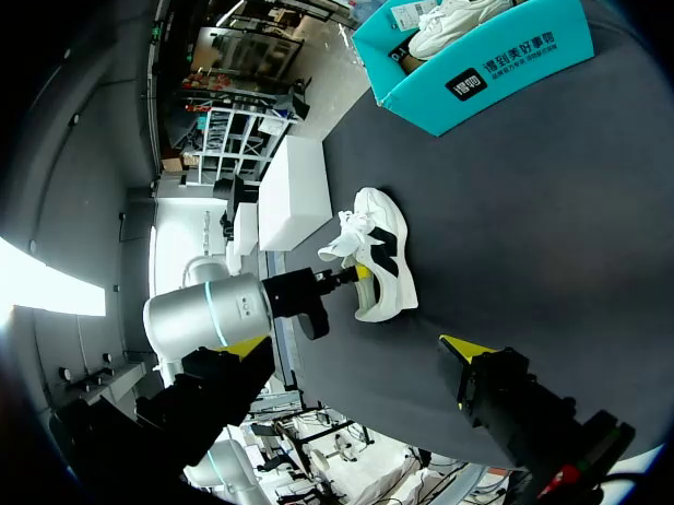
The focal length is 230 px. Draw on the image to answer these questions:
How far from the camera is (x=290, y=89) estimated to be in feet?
9.802

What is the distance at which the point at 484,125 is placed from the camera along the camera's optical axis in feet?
0.945

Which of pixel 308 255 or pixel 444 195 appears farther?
pixel 308 255

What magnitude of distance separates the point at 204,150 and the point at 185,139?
0.466 meters

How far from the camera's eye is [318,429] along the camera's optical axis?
273.0 cm

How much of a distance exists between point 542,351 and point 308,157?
78.7cm

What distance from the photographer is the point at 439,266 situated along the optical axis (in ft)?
1.272

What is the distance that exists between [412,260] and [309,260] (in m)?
0.476

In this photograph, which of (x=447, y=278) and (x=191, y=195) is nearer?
(x=447, y=278)

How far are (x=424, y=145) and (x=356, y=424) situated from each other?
240.4 centimetres

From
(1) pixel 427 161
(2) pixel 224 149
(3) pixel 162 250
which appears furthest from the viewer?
(3) pixel 162 250

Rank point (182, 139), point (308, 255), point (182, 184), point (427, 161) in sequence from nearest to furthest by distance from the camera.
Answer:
point (427, 161) → point (308, 255) → point (182, 139) → point (182, 184)

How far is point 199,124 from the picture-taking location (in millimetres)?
2633

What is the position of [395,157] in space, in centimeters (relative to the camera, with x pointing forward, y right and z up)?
(47.6, 13.0, 21.5)

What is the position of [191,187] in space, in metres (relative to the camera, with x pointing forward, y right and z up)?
(4.260, -3.285, 1.449)

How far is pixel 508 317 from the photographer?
27.0 centimetres

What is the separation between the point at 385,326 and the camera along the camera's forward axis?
51.0cm

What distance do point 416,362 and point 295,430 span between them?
4.836 m

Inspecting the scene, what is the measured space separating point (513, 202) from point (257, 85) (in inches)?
153.82

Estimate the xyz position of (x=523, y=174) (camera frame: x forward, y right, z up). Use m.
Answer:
(0.244, 0.275, 0.120)

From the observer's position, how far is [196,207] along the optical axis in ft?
13.959

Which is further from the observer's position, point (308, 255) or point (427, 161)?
point (308, 255)

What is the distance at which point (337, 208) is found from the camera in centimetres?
68.1
